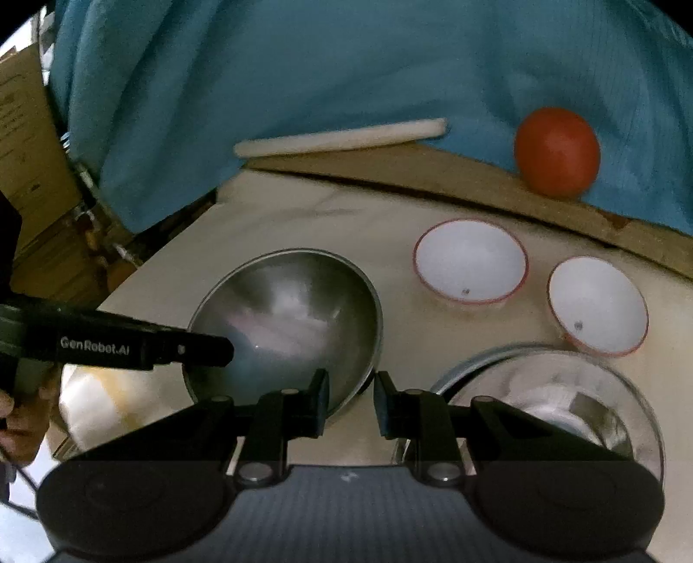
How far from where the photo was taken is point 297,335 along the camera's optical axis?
0.176 meters

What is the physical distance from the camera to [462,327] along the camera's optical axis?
21.5 centimetres

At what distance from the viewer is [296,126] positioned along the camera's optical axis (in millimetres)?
302

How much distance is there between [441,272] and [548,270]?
9.3 centimetres

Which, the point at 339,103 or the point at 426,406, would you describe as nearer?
the point at 426,406

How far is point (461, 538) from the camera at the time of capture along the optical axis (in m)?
0.038

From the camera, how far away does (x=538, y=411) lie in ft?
0.514

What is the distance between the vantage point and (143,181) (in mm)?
272

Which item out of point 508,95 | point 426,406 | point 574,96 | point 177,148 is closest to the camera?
point 426,406

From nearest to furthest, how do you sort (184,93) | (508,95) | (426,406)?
1. (426,406)
2. (508,95)
3. (184,93)

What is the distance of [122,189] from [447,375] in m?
0.345

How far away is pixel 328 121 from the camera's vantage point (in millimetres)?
295

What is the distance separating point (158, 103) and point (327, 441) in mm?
308

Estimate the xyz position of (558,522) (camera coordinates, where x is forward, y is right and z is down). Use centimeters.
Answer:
(3.6, 3.6, 3.8)

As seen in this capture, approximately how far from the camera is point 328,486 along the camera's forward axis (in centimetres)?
5.3

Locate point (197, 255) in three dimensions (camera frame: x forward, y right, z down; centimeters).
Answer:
(31.3, -16.1, -5.0)

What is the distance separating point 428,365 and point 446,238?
0.103 m

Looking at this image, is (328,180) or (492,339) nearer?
(492,339)

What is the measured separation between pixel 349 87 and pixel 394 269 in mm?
187

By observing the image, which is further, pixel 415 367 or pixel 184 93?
pixel 184 93

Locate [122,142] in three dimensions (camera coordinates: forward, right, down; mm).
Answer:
(216, -211, -150)

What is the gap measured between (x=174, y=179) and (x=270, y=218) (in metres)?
0.122

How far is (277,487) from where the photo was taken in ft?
0.171
